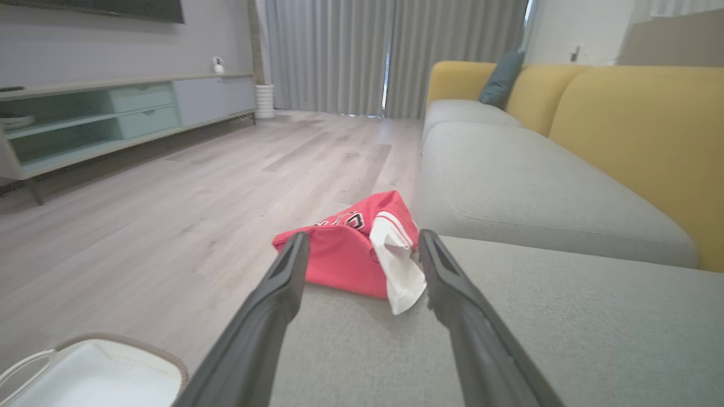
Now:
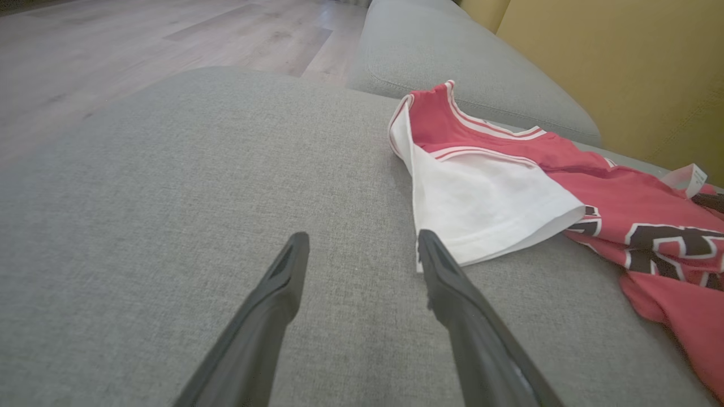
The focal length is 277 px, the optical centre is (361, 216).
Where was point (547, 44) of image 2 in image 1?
[608, 148]
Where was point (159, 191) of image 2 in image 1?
[350, 377]
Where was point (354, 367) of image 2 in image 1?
out of view
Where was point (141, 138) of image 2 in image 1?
[319, 320]
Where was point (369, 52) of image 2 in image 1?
[444, 186]
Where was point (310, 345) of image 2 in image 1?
out of view
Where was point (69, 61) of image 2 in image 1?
[196, 195]
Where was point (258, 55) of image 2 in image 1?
[335, 176]
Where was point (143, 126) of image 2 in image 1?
[316, 307]
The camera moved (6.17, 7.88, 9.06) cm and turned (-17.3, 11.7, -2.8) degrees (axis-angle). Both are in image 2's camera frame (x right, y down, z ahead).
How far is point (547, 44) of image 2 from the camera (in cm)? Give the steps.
Match in image 1: (608, 148)
Lens distortion: too large to triangulate
Estimated depth ≈ 88.1 cm
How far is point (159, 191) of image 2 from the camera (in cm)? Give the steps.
Match in image 1: (350, 377)
Lens distortion: small
Corrected for the turn = (350, 377) rotated by (17.3, -11.7, 2.8) degrees = (291, 280)
Shift in x = 291 − 159 = 132 px
Pixels from centre = 291 − 361 = -70 px
Depth = (focal length × move right − pixels from centre × move ahead) ÷ shift = (277 × 6.17 − (-70) × 9.06) ÷ 132 = (1709.09 − (-634.2)) ÷ 132 = 2343.29 ÷ 132 = 17.8 cm
